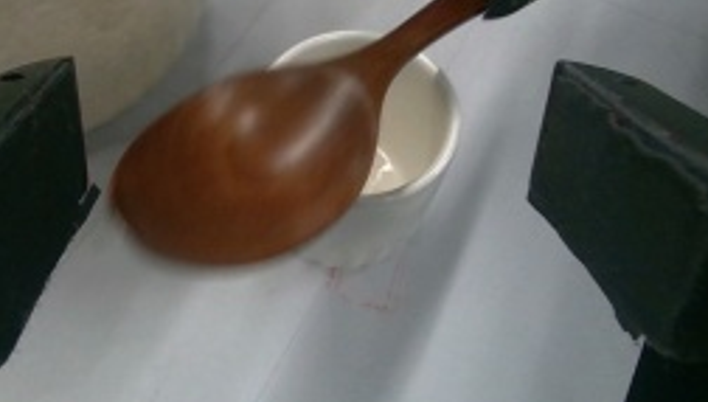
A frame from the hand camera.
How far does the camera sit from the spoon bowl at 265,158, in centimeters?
13.8 cm
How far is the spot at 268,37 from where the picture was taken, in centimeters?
28.0 cm
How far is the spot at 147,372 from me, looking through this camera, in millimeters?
218 mm
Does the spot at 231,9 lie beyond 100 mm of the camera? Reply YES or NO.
YES
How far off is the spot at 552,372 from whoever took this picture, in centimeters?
23.1 cm
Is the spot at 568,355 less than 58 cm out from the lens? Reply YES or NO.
YES
